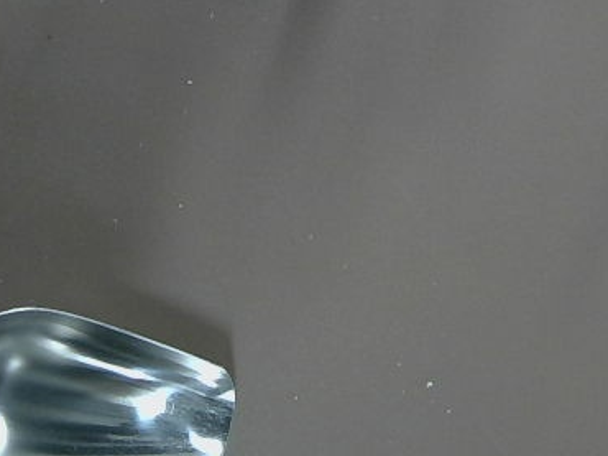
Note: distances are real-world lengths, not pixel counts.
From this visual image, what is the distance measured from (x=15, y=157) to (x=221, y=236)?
11.2 centimetres

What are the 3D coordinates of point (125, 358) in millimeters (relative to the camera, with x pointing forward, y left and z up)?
(375, 87, -63)

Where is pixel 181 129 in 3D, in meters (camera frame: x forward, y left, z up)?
(0.388, 0.063, 0.051)

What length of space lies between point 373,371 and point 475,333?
5.8 cm

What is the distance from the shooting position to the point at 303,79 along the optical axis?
1.297ft

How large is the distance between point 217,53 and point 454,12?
0.129 m

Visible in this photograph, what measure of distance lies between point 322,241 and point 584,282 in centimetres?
14.5

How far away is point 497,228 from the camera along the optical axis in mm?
413

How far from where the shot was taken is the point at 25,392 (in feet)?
1.192

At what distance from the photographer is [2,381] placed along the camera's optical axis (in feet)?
1.181

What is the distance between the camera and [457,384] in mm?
414

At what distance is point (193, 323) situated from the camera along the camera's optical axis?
39.4 centimetres

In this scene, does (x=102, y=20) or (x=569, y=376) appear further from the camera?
(x=569, y=376)

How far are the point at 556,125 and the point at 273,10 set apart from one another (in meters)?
0.165

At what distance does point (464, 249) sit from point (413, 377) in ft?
0.239

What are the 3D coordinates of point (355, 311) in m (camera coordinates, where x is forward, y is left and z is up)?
(0.405, -0.027, -0.044)

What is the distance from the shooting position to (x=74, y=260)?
1.261 ft

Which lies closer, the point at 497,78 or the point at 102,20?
the point at 102,20

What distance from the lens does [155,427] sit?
1.256 ft

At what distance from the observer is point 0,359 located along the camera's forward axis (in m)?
0.357

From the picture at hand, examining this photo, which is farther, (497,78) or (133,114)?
(497,78)
